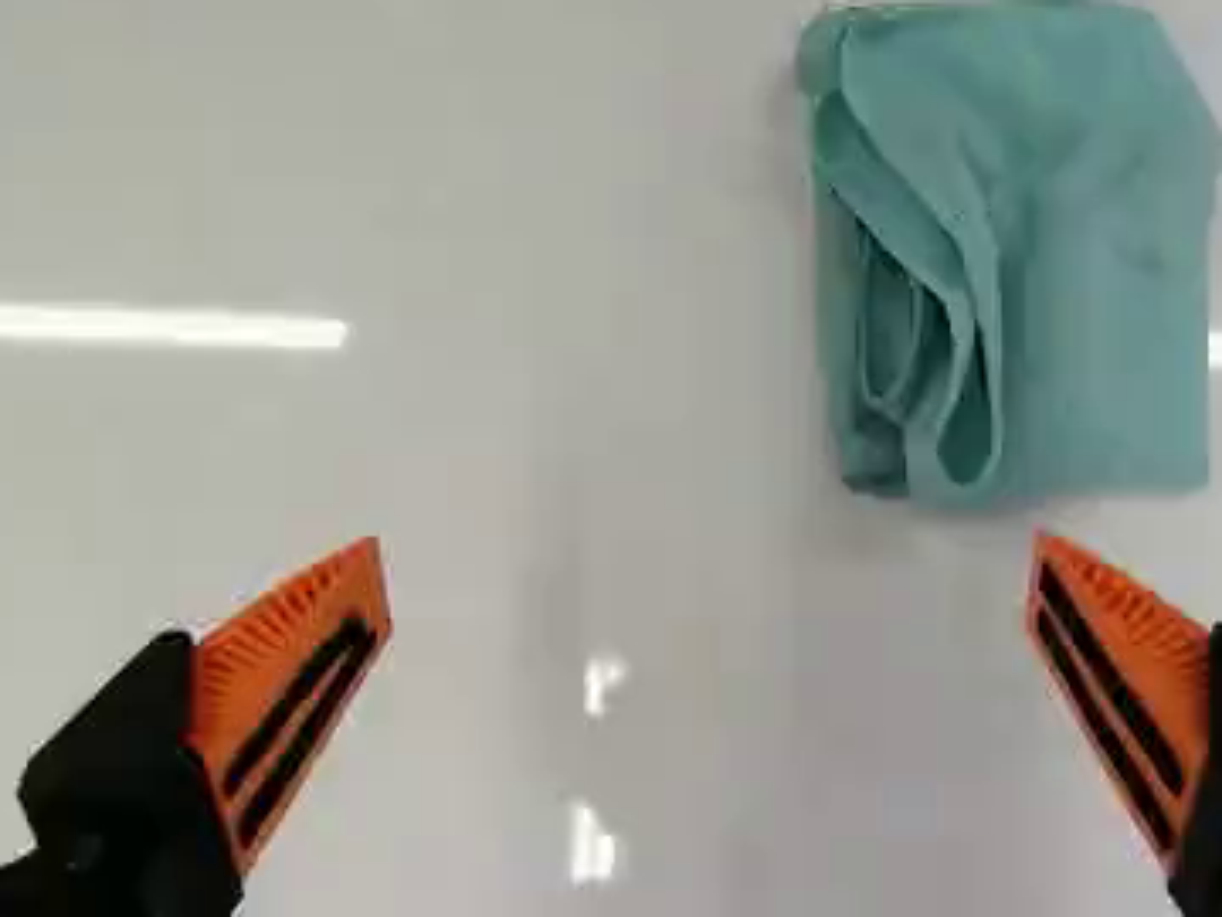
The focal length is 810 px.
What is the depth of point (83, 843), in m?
0.102
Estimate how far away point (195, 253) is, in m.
0.368
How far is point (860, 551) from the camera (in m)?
0.320
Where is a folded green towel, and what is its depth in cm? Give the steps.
Position in the image: (1023, 253)
Endpoints: (812, 259), (1208, 231)
Apparent size = √((1208 − 812)² + (259 − 231)²) = 397 px
Physical size ≈ 16.7 cm
Distance from the camera = focal length × physical size / apparent size = 810 × 16.7 / 397 = 34.1 cm
